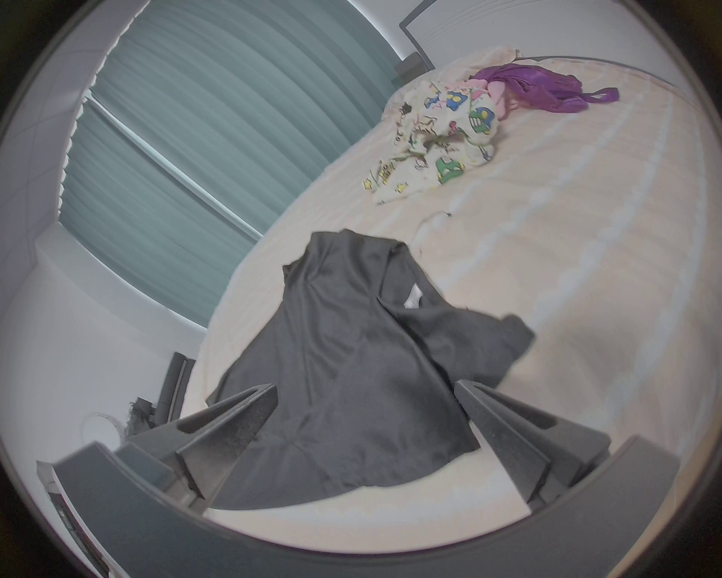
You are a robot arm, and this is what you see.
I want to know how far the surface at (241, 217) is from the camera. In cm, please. The camera is 142.0 cm from the surface at (241, 217).
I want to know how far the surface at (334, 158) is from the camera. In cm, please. The camera is 131.2 cm from the surface at (334, 158).
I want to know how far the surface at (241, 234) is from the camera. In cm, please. The camera is 150.7 cm from the surface at (241, 234).
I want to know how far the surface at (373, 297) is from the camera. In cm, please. The camera is 21.0 cm from the surface at (373, 297).
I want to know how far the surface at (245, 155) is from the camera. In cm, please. The camera is 113.2 cm from the surface at (245, 155).
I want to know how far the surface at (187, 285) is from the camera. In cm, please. The camera is 164.8 cm from the surface at (187, 285).
